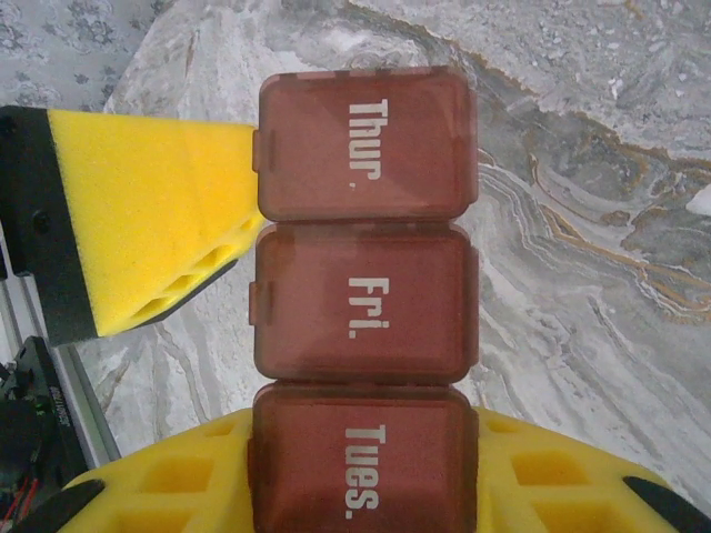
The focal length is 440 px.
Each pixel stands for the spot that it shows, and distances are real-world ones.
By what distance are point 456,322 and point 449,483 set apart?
27 mm

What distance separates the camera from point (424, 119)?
76mm

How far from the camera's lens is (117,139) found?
0.096 meters

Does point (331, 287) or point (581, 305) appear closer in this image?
point (331, 287)

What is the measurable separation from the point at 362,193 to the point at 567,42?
0.573 feet

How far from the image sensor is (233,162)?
0.307 ft

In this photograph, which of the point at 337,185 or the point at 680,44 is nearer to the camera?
the point at 337,185

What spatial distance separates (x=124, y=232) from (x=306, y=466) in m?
0.065

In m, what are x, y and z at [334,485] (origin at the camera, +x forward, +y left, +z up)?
(0.073, 0.004, -0.037)

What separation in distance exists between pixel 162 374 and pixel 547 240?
247 millimetres

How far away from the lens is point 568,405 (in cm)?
15.5

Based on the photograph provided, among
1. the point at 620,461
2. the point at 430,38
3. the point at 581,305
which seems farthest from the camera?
the point at 430,38

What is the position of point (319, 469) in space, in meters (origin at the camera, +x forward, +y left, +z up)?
(0.074, 0.006, -0.035)

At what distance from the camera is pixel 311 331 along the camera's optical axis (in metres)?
0.076

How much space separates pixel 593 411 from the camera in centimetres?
15.0

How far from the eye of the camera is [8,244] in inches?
3.85

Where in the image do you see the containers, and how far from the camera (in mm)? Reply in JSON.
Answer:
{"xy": [364, 301], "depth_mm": 75}

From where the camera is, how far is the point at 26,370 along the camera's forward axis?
0.377 metres
